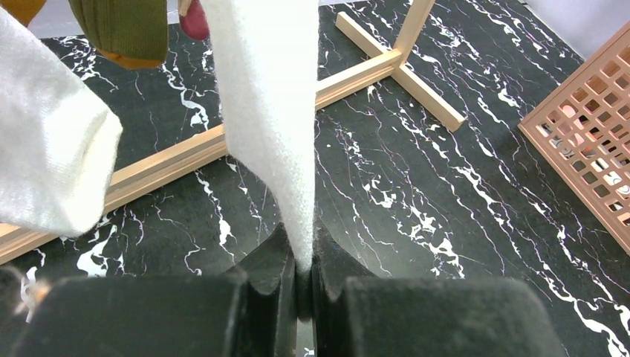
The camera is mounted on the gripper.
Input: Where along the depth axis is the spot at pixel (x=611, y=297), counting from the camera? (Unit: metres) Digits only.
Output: 0.364
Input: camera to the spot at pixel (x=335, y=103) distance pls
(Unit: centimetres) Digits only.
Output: 45.6
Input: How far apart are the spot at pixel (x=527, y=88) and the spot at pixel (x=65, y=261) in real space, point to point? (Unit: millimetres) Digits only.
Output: 683
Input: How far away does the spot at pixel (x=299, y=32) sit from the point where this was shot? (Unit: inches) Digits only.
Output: 3.1
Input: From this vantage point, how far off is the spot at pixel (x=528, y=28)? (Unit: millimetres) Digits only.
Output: 632
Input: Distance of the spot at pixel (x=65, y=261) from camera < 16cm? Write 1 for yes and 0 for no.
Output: 0
